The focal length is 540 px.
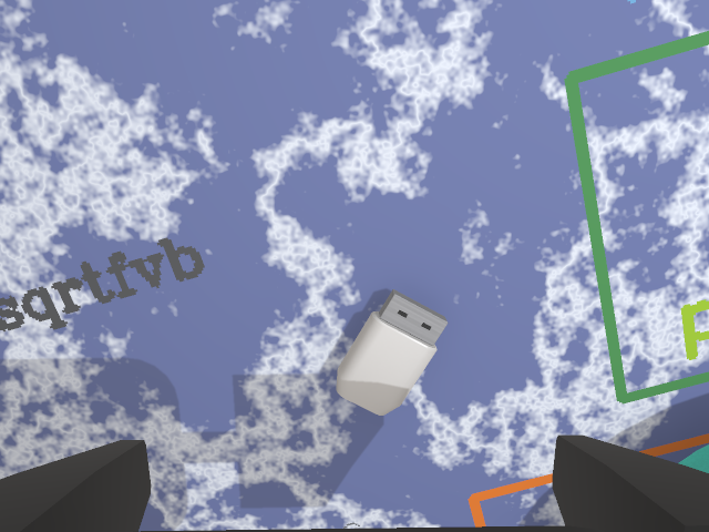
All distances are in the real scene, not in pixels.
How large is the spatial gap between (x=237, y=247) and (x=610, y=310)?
0.405ft

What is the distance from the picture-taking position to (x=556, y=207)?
0.169 m

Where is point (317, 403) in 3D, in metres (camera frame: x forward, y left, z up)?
(0.185, 0.013, -0.047)

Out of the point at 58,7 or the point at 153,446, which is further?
the point at 153,446

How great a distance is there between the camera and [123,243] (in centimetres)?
16.8

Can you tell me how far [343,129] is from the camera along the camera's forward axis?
16.0 cm

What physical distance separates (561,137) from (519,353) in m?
0.071

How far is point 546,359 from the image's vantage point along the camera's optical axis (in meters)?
0.183

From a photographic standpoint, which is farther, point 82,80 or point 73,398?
point 73,398

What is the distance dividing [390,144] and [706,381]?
5.40 inches

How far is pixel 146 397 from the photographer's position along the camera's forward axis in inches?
7.20

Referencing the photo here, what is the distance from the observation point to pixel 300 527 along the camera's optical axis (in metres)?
0.199

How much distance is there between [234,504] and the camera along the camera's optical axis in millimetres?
196

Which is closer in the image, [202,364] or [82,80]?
[82,80]

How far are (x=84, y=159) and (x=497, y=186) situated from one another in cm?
12.5

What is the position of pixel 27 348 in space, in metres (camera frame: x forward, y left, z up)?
(0.177, 0.107, -0.027)

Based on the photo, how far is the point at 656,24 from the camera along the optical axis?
6.09 inches
